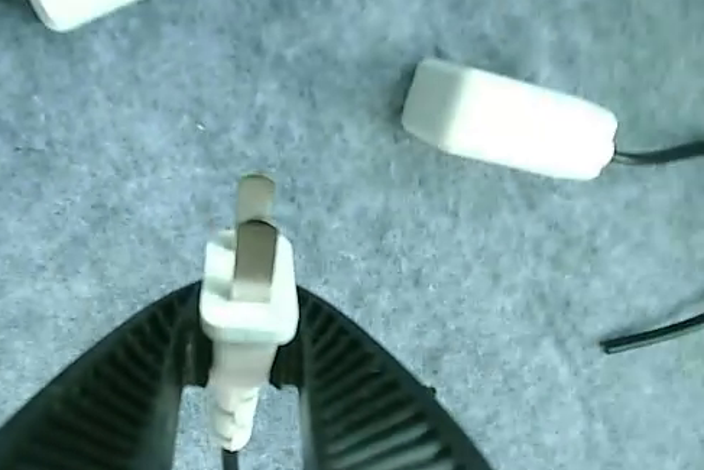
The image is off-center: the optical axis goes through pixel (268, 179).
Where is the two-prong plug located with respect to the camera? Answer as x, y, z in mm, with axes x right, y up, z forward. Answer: (-4, -18, 112)
